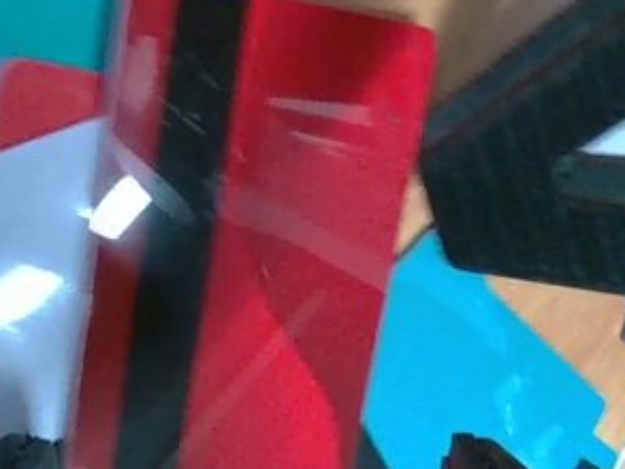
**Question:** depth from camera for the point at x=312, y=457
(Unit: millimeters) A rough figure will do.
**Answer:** 132 mm

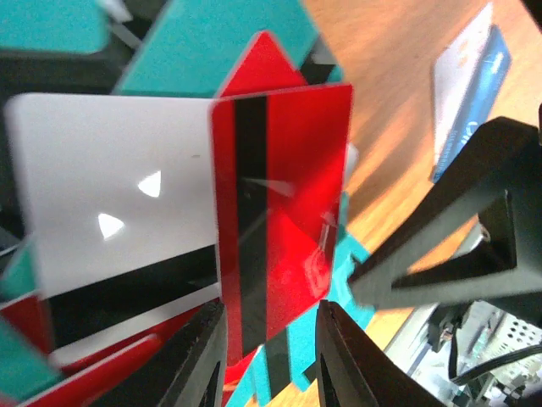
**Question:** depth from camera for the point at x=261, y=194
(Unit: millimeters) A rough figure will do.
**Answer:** 91 mm

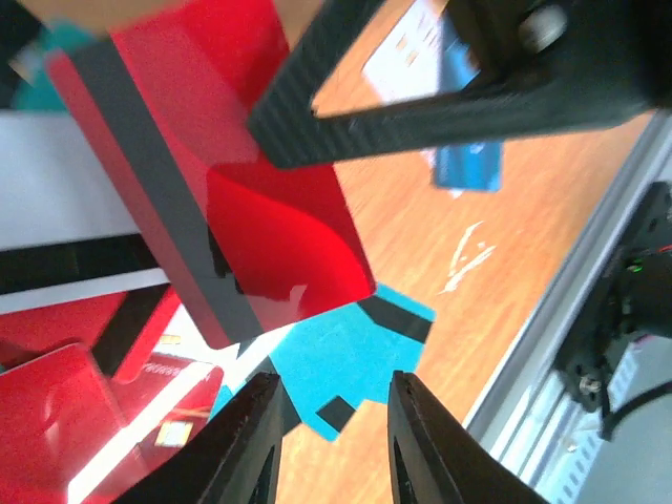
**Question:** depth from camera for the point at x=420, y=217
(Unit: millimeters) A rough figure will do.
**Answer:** 205 mm

